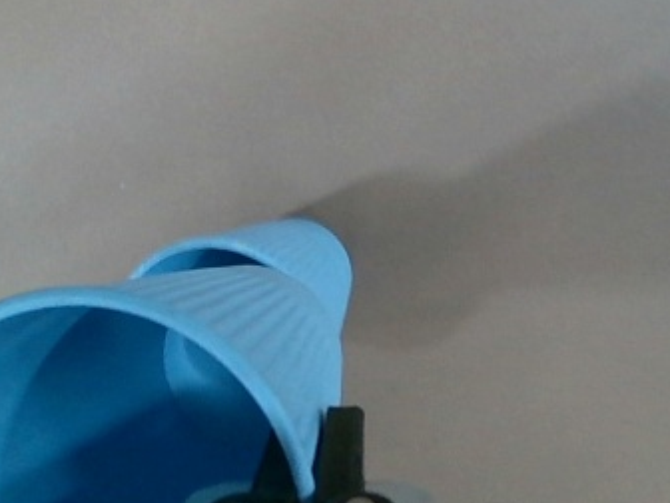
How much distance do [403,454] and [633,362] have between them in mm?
119

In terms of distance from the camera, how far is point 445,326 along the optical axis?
37.1 cm

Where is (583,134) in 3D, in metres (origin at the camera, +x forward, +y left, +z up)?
(0.336, -0.111, 0.052)

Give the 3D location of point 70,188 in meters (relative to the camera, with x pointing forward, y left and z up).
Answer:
(0.400, 0.135, 0.033)

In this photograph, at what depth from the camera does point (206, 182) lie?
15.05 inches

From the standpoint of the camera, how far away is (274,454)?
14.4 centimetres

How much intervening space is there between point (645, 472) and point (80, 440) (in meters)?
0.278

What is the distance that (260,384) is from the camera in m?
0.132

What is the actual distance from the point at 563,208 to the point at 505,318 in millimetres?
58

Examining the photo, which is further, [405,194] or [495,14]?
[405,194]

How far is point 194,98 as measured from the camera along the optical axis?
374 millimetres

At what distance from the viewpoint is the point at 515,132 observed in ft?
1.123

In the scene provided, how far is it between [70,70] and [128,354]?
225 millimetres

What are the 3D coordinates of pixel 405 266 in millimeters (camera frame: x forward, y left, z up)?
(368, -34, -6)

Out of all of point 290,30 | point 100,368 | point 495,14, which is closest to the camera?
point 100,368

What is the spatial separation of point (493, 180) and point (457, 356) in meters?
0.086

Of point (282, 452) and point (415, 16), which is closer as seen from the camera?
point (282, 452)

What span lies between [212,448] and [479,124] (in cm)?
19.2

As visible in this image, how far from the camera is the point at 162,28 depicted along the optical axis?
0.369m

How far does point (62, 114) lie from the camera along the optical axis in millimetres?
392

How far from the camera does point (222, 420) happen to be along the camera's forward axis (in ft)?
0.743

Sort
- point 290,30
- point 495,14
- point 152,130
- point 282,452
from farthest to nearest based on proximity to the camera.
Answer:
point 152,130 → point 290,30 → point 495,14 → point 282,452
